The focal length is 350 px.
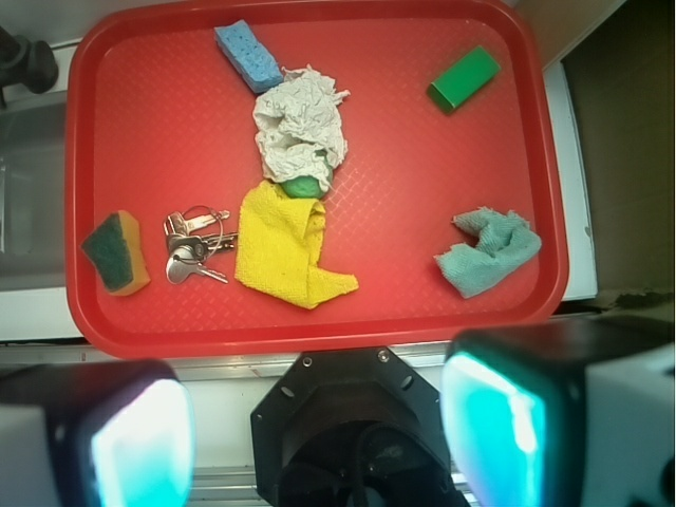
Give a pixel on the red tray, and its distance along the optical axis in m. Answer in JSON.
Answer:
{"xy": [85, 306], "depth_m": 0.269}

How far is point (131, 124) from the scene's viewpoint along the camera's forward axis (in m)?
0.291

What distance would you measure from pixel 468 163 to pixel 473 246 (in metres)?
0.073

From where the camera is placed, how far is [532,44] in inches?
11.38

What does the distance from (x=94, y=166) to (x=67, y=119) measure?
0.045m

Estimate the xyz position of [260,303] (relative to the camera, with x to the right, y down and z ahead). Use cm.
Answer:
(-5.0, 3.7, 28.5)

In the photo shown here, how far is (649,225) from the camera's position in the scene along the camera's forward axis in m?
0.244

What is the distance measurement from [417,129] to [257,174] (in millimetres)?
143

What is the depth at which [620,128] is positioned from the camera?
26.1 cm

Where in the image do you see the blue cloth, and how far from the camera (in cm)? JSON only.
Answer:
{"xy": [489, 249], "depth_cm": 26.3}

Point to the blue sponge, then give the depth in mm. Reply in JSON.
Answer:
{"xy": [247, 55], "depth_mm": 281}

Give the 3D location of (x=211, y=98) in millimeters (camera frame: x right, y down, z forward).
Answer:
(-94, -137, 294)

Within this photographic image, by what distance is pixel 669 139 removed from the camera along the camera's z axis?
219mm

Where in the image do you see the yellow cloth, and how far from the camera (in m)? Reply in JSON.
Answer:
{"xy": [285, 247], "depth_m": 0.275}

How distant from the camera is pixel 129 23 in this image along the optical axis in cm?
28.9

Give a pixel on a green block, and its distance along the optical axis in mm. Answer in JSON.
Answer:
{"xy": [464, 77], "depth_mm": 292}

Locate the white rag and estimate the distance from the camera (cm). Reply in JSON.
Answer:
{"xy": [299, 132], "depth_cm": 27.0}

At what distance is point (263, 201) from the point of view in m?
0.276

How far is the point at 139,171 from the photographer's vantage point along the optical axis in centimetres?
28.8

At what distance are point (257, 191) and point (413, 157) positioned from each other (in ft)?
0.444
